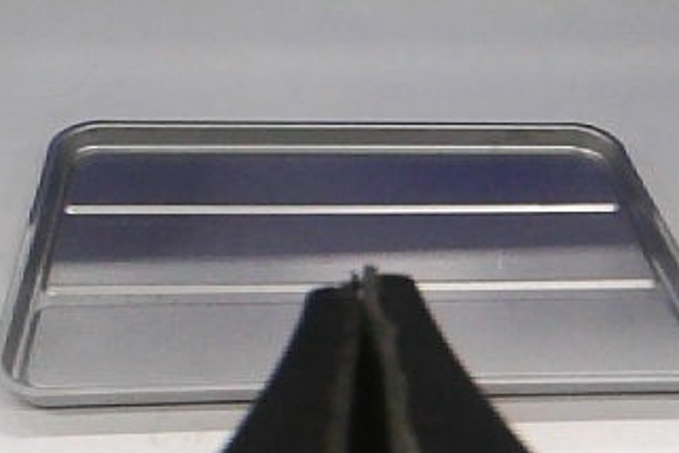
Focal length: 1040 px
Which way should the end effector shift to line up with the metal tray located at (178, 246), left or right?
left
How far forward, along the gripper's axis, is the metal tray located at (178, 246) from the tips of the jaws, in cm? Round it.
24 cm
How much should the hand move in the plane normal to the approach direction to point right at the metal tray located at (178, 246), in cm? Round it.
left by 7 cm, down by 12 cm
